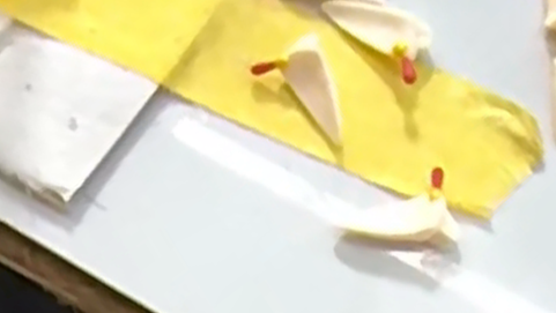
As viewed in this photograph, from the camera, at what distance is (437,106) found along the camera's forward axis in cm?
13.4

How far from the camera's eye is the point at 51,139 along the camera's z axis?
130 millimetres

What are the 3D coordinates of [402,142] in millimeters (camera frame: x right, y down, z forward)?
(18, -2, 133)

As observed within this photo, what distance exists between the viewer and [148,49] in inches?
5.34

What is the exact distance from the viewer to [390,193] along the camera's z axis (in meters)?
0.129

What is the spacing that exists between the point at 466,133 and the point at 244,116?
0.032 m

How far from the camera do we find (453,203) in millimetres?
127

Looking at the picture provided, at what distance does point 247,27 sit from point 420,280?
4.5 cm

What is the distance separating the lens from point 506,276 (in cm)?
12.6

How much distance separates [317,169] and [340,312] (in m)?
0.021

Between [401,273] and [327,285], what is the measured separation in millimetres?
10

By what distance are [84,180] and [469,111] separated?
2.21 inches

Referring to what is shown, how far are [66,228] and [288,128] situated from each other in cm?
3.5

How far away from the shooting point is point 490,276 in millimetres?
126

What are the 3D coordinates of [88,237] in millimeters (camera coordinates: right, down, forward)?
(-27, 11, 129)

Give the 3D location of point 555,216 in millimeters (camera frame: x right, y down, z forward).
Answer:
(39, 8, 129)

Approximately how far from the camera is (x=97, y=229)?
0.422ft

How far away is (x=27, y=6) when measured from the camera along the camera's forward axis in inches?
5.33
